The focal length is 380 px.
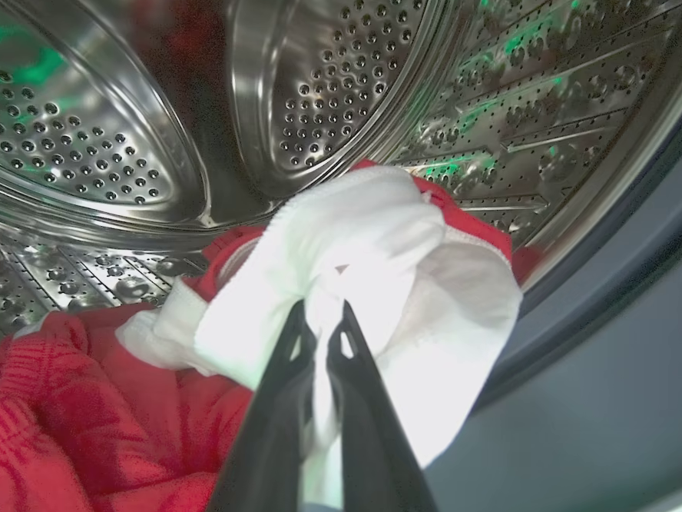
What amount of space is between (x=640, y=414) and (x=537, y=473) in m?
0.042

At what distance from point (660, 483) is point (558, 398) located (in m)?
0.034

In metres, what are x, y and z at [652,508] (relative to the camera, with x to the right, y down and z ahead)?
(0.093, 0.076, 0.106)

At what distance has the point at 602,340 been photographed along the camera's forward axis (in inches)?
4.66

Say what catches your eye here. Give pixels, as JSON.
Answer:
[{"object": "perforated steel drum", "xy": [73, 128]}]

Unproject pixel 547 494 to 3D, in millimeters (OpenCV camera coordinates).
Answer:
(71, 82, 124)

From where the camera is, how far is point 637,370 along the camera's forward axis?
4.28 inches

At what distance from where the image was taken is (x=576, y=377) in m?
0.123

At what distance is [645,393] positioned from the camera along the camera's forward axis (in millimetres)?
106

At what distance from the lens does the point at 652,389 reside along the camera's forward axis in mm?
105

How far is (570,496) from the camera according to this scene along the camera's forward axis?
0.119 meters

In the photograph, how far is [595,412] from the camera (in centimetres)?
11.6

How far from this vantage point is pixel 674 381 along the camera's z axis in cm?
10.1
